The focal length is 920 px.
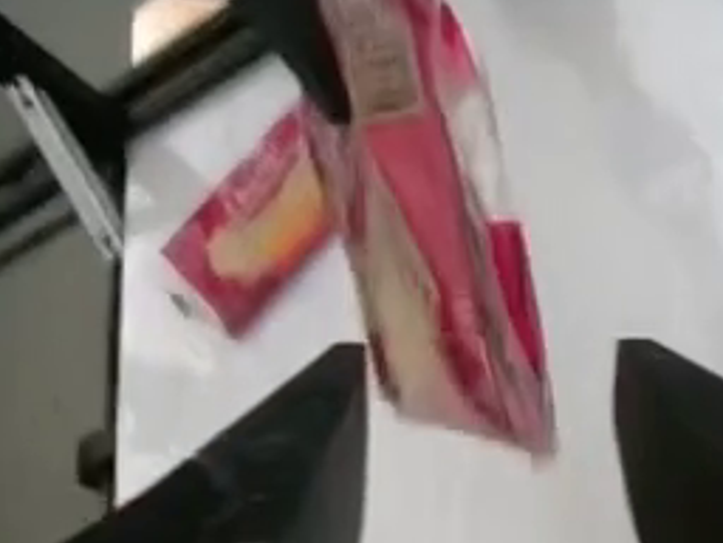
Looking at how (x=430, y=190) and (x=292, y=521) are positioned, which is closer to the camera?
(x=292, y=521)

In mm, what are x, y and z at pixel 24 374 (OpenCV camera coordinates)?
(-776, 235, 2152)

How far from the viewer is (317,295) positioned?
1.808 feet

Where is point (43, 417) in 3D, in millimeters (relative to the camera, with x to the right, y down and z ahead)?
(-690, 314, 2038)

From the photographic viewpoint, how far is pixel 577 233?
1.537ft

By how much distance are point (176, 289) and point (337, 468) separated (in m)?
0.559

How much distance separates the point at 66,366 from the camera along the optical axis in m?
2.078

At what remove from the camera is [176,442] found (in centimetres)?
56.2

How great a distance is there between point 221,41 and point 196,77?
3.6 cm

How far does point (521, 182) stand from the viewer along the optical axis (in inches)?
19.85

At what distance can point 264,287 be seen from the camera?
1.869ft

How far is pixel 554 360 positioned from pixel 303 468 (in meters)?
0.385

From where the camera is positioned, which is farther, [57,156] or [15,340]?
[15,340]

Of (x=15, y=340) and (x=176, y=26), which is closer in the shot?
(x=176, y=26)

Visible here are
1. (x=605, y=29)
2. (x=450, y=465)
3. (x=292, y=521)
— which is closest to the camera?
(x=292, y=521)

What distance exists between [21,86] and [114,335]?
0.204 metres

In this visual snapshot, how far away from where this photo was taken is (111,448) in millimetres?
597

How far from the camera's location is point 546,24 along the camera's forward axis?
54.6 cm

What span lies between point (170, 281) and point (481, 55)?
0.260 metres

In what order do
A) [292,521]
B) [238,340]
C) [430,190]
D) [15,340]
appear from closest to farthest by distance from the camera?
[292,521] → [430,190] → [238,340] → [15,340]

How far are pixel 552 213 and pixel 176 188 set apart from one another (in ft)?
1.032

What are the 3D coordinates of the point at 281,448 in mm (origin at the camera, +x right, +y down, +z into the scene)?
(-7, 15, 77)

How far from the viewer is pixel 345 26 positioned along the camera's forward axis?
0.196m
